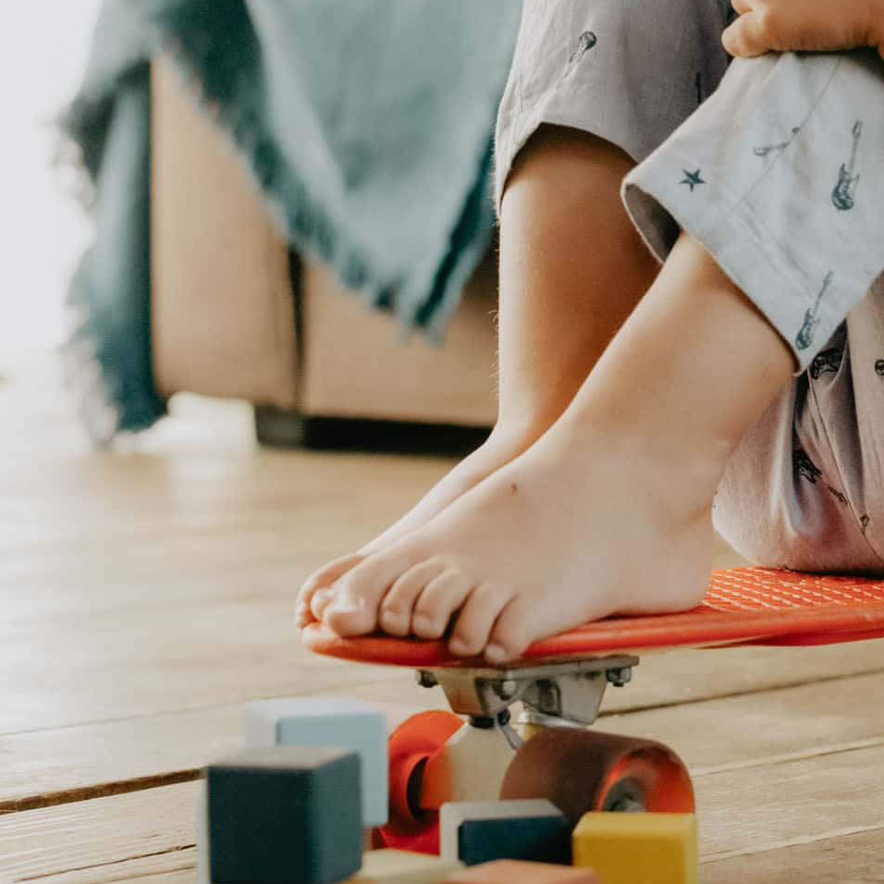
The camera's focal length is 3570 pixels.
Question: How far does the skateboard truck at (532, 691) lie from the point of view of this shot?
Answer: 1.41 m

